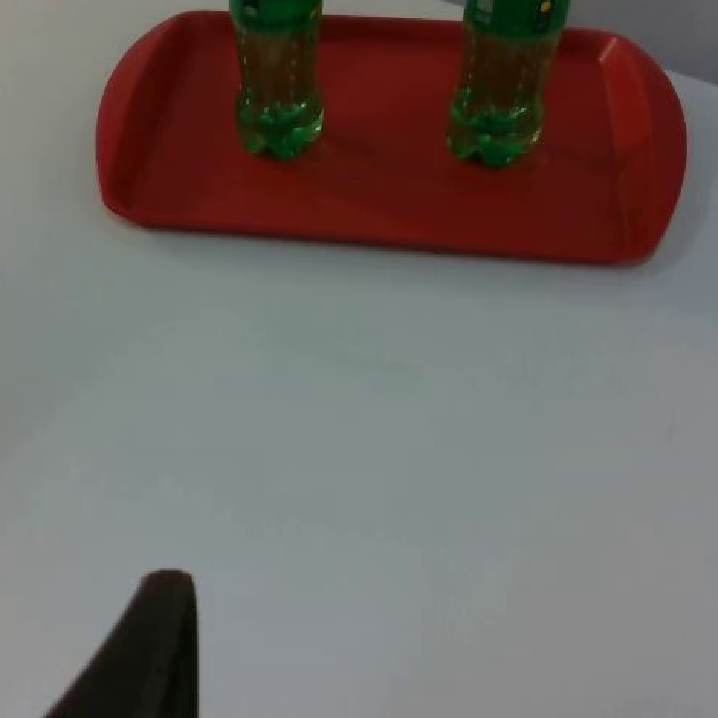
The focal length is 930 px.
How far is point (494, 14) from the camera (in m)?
0.556
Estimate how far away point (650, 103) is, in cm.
62.4
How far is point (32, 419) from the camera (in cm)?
50.5
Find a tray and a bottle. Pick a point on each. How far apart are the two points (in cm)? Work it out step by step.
Tray: at (593, 197), depth ≈ 60.1 cm
Bottle: at (515, 22), depth ≈ 55.3 cm
Difference across the image ≈ 11.4 cm
Depth difference = 60.1 − 55.3 = 4.8 cm
Straight-line distance = √(difference across the image² + depth difference²) = √(11.4² + 4.8²) = 12.4 cm
